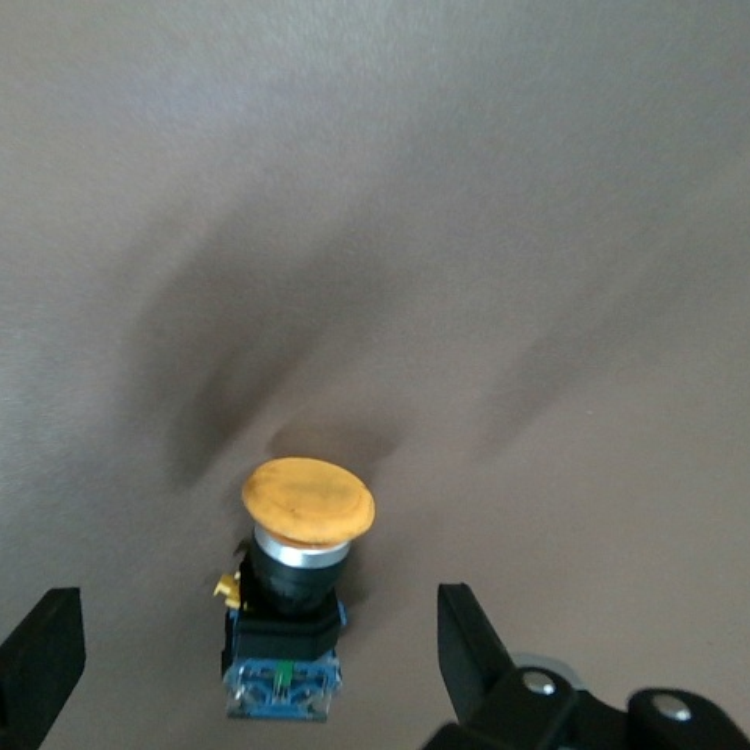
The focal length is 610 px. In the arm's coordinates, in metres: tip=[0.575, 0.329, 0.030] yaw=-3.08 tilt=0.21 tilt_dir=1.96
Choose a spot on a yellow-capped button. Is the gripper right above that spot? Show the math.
Yellow-capped button: at (313, 503)
Where the gripper would land: (259, 568)
Gap right in the picture ≈ 0.016 m
Gap up in the picture ≈ 0.021 m
Picture right, in the arm's axes = (cos(yaw), sin(yaw)) = (cos(-3.08), sin(-3.08)) = (-0.998, -0.062)
Picture up, in the arm's axes = (-sin(yaw), cos(yaw)) = (0.062, -0.998)
Move = gap right * picture right + gap up * picture up = 0.016 * (-0.998, -0.062) + 0.021 * (0.062, -0.998) = (-0.015, -0.022) m
New position = tip + move = (0.575, 0.329) + (-0.015, -0.022) = (0.560, 0.307) m
Length of the move = sqrt((-0.015)^2 + (-0.022)^2) = 0.027 m
Lined up (within 0.02 m)? 0.027 >= 0.02, so no
